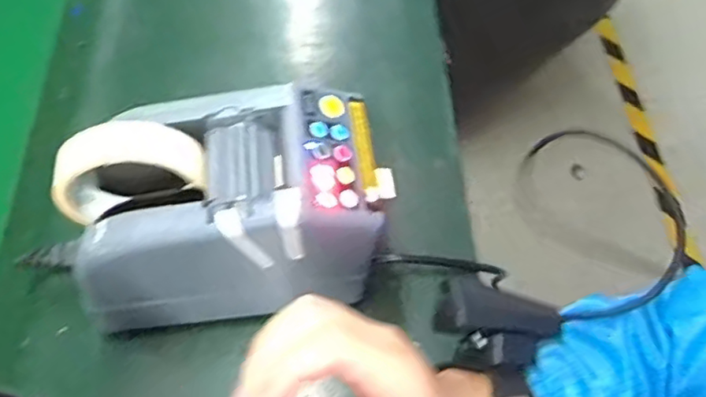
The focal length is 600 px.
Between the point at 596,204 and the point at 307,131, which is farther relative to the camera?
the point at 596,204

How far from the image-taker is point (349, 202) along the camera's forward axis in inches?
14.32

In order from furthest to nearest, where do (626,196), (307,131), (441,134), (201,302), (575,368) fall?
(626,196), (441,134), (201,302), (307,131), (575,368)

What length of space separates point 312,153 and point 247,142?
0.153 ft

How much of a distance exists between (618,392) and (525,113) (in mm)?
1049

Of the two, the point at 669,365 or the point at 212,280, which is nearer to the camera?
the point at 669,365

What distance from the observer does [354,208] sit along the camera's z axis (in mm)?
364

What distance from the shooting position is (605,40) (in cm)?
152.7

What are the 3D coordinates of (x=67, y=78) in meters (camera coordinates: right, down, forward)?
(-0.278, -0.117, 0.583)

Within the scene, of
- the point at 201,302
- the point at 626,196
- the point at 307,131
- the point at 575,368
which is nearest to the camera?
the point at 575,368

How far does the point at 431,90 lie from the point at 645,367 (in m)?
0.312

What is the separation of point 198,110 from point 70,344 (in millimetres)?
205

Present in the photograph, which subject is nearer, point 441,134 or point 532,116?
point 441,134

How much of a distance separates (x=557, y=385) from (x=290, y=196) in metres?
0.186

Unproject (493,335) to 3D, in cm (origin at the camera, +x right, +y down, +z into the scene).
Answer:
(7.7, 7.5, 32.9)

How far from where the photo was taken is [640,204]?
1.315m

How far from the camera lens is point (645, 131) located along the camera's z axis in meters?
1.408

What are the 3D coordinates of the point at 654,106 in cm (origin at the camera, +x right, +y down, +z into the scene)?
(77.7, -23.7, 154.7)

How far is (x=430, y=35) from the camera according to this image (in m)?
0.600

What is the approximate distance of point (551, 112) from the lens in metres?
1.326

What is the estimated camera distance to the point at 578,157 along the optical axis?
133.9 centimetres

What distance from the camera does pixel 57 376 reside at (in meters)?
0.434

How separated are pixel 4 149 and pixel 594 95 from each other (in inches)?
47.31
